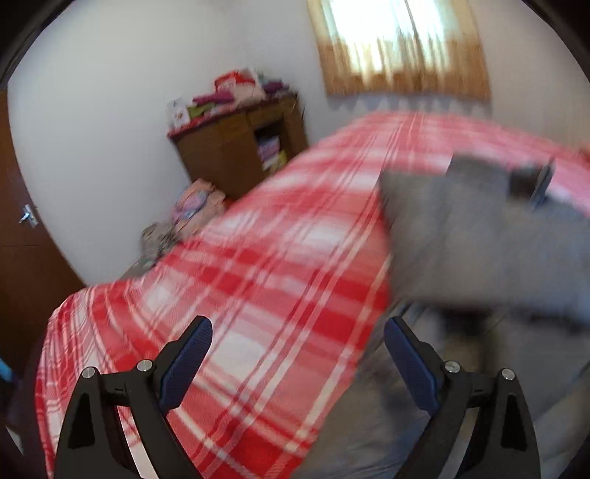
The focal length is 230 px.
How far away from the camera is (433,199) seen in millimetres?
221

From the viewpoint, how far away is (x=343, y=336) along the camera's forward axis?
0.171 metres

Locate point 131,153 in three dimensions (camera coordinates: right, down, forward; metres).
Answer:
(-1.241, -0.741, 1.260)

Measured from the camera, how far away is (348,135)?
0.675 metres

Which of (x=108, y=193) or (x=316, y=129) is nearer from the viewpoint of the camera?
(x=108, y=193)

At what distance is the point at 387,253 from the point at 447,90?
201.9cm

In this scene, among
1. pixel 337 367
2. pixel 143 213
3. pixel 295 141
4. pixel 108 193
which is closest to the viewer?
pixel 337 367

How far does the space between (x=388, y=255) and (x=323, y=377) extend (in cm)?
14.1

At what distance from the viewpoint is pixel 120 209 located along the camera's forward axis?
128.7 cm

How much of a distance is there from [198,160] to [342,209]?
1.599 meters

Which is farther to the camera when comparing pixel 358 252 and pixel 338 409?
pixel 358 252

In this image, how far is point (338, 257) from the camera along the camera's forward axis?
24.3 cm

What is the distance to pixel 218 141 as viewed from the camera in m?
1.326

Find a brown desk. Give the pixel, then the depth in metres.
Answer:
(240, 147), 1.472 metres

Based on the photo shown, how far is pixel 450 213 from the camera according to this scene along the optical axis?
0.199 meters

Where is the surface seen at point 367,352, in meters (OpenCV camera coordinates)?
(0.054, 0.076, 0.151)

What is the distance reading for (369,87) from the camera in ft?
5.080

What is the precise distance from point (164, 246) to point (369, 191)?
5.026 feet
